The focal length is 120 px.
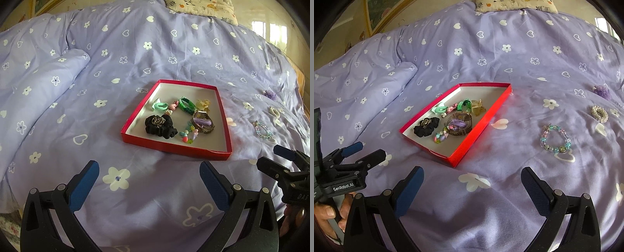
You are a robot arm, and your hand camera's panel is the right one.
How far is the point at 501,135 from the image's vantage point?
0.21 meters

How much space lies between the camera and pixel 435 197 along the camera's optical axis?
0.12m

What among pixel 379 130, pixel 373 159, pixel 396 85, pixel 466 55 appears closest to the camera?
pixel 373 159

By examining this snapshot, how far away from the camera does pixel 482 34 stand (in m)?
0.42

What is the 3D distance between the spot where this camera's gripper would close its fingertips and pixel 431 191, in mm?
63

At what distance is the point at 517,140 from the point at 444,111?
0.23 metres

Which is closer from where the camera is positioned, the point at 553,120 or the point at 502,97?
the point at 553,120

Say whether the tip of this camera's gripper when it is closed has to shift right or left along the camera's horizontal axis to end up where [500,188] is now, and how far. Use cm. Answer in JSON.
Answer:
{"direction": "right", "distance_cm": 3.6}

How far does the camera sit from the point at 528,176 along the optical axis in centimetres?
8.9

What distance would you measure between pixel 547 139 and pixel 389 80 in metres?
0.77

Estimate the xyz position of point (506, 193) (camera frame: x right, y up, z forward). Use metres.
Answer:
(0.044, -0.075, 0.130)

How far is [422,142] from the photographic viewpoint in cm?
26.2

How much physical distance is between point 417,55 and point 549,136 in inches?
32.60

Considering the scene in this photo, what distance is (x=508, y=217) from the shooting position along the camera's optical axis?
8.8 centimetres

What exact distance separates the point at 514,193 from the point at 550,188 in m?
0.07

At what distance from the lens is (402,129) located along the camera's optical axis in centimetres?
29.6

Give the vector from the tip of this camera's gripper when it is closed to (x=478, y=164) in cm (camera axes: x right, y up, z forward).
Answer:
(1.0, -1.2, 4.8)

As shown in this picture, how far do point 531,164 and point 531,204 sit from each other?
0.06 m

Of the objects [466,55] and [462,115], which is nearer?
[462,115]

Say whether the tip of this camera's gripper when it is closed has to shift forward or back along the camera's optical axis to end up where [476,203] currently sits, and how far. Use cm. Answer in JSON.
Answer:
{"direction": "back", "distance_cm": 2.0}

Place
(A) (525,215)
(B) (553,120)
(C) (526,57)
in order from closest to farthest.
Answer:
1. (A) (525,215)
2. (B) (553,120)
3. (C) (526,57)

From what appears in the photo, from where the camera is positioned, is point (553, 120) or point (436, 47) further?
point (436, 47)

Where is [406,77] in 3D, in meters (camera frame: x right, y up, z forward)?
(-0.411, 0.353, 0.611)

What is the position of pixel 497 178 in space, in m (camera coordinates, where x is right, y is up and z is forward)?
(0.036, -0.063, 0.153)

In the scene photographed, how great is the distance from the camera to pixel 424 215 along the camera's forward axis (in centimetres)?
11.8

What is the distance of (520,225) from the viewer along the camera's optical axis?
79mm

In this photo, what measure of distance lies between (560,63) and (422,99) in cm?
63.0
